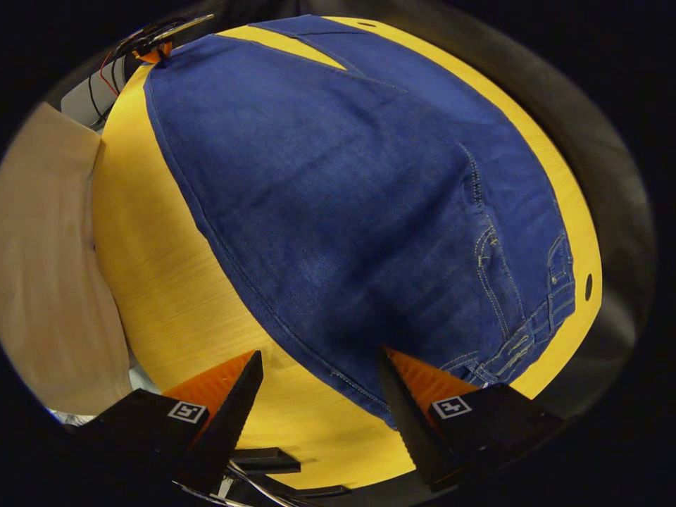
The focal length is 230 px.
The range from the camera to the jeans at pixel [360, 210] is 14.2 cm.
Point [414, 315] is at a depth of 14.1 cm.
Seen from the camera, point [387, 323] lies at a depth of 14.0 cm.
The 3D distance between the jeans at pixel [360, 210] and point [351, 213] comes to 0.7 cm.
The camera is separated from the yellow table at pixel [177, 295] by 13.0 cm.
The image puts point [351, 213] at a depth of 14.2 cm.
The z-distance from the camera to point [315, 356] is 13.4 cm.
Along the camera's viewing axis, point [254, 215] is 13.6 cm out.
